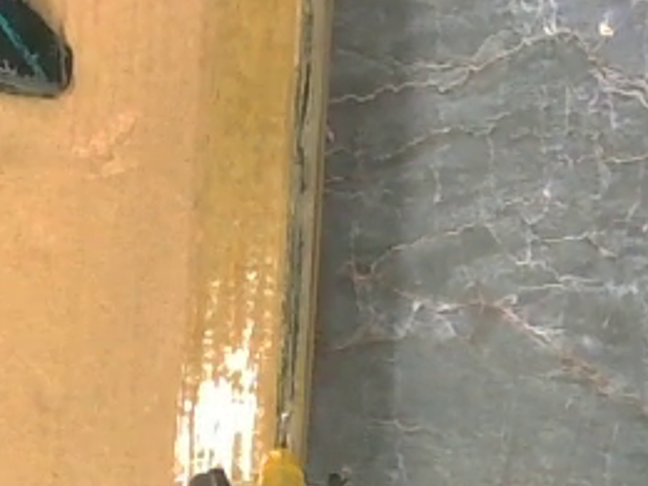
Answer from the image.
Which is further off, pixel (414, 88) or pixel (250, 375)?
pixel (414, 88)
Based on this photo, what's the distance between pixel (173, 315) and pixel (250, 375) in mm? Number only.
21
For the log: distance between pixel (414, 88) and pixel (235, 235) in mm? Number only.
80
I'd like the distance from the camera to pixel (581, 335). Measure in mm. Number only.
247
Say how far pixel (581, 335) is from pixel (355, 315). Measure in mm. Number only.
57
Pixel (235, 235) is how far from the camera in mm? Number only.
203
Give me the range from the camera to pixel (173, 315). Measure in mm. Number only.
202
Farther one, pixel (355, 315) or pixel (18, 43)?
pixel (355, 315)
